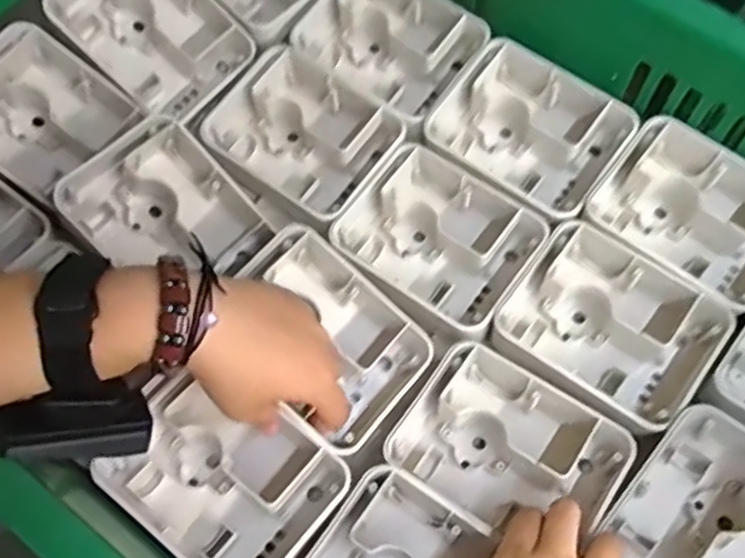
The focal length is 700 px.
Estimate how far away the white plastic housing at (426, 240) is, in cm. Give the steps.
Edge pixels: (362, 187), (512, 285)
Real size ~ 12.8 cm
Apparent size = sqrt((512 - 362)**2 + (285 - 187)**2) = 179 px
Distance = focal length * real size / apparent size = 700 * 12.8 / 179 = 50.1 cm
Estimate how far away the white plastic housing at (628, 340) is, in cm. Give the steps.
Edge pixels: (524, 273), (703, 381)
Real size ~ 14.0 cm
Apparent size = sqrt((703 - 524)**2 + (381 - 273)**2) = 209 px
Distance = focal length * real size / apparent size = 700 * 14.0 / 209 = 46.9 cm
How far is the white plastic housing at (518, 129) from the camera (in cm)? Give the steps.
Edge pixels: (458, 78), (604, 173)
Real size ~ 13.0 cm
Apparent size = sqrt((604 - 458)**2 + (173 - 78)**2) = 174 px
Distance = focal length * real size / apparent size = 700 * 13.0 / 174 = 52.3 cm
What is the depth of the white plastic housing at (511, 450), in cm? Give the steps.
Edge pixels: (417, 397), (605, 510)
Real size ~ 13.6 cm
Apparent size = sqrt((605 - 417)**2 + (510 - 397)**2) = 219 px
Distance = focal length * real size / apparent size = 700 * 13.6 / 219 = 43.5 cm
